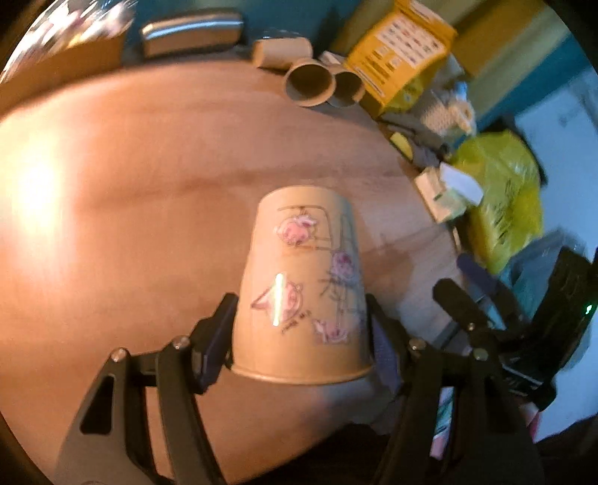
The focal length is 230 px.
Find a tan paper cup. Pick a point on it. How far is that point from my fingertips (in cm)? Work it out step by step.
Where the fingertips would meet: at (297, 302), depth ≈ 13.1 cm
Tan paper cup: at (299, 329), depth ≈ 8.0 cm
Forward = object depth - fingertip depth = 8.0 - 13.1 = -5.1 cm
Right of the fingertips ≈ 0.1 cm
Down from the fingertips ≈ -0.3 cm
Total distance = √(forward² + right² + down²) = √((-5.1)² + 0.1² + (-0.3)²) = 5.1 cm
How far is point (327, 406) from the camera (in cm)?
16.3
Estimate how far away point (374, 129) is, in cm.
37.1
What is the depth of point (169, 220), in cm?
16.2
